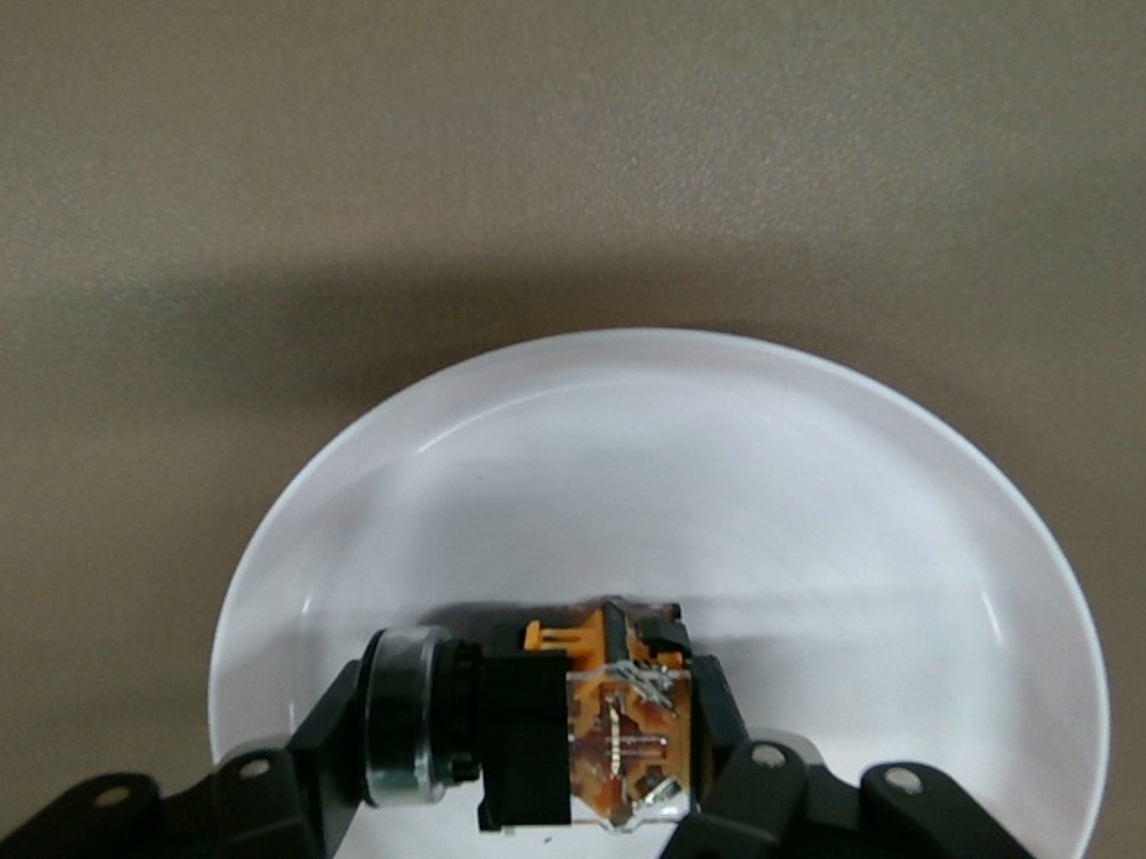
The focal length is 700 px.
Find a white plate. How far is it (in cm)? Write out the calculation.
Position in the image: (889, 607)
Endpoints: (263, 521), (1092, 621)
Span in pixels = √((1092 - 263)² + (621 - 521)²) = 835 px
True span ≈ 16.4 cm
Distance from the camera = focal length · true span / span in pixels = 700 · 16.4 / 835 = 13.7 cm
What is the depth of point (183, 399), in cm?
15.4
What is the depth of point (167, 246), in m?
0.146
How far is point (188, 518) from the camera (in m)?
0.161
